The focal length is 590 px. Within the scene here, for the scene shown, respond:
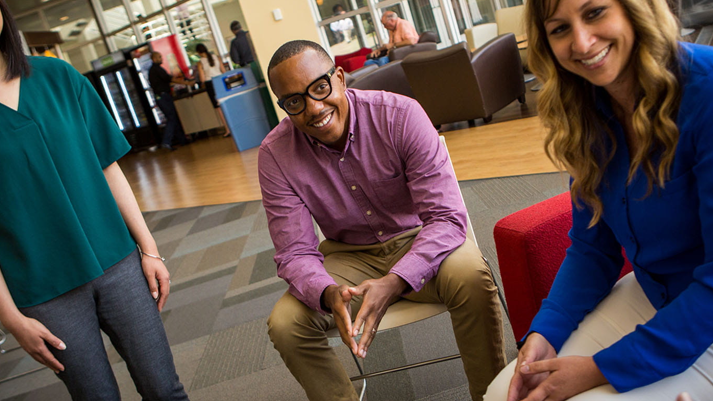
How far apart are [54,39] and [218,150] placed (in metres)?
7.42

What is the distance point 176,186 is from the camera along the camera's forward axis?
315 inches

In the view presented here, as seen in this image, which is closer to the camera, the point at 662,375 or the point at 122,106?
the point at 662,375

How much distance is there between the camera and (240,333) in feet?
10.2

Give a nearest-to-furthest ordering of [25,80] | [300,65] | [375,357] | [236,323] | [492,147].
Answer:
[25,80] → [300,65] → [375,357] → [236,323] → [492,147]

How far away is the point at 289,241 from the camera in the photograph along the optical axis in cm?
190

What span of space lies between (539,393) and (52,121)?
51.7 inches

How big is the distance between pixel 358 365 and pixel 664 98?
143 cm

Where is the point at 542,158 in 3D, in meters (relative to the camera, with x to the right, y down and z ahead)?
(1.36, -0.30, 4.37)

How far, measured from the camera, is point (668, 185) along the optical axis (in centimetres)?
113

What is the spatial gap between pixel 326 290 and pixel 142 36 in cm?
1390

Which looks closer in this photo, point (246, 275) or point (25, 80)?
point (25, 80)

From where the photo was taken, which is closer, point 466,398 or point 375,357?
point 466,398

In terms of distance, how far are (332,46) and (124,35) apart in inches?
286

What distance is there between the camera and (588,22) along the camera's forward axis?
1139 mm

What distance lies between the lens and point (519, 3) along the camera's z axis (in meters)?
8.34

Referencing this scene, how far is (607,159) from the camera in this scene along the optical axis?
1244 mm

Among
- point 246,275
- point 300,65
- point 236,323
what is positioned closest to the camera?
point 300,65

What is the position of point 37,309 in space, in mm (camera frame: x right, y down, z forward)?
(-822, 281, 1500)

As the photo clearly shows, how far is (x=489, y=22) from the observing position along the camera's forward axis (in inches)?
342

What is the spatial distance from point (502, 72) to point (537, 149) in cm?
162

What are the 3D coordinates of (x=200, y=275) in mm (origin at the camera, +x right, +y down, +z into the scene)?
(-1137, 546, 4280)

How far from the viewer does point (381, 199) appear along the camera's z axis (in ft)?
6.38
